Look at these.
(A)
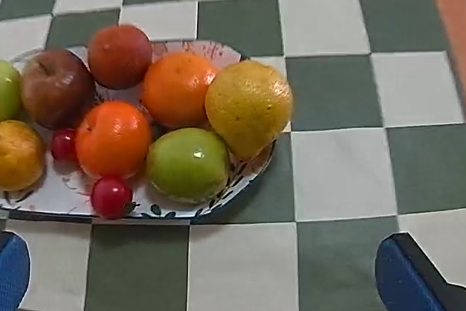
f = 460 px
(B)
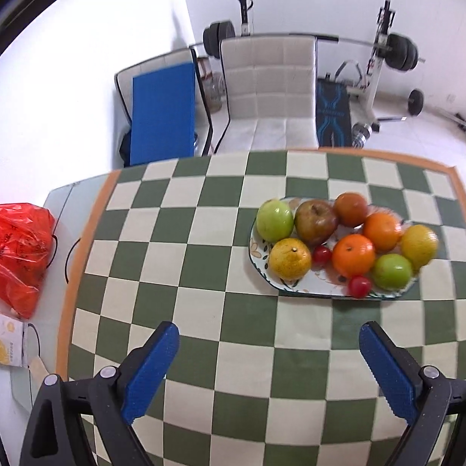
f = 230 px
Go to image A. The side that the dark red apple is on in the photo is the left.
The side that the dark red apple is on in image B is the right.
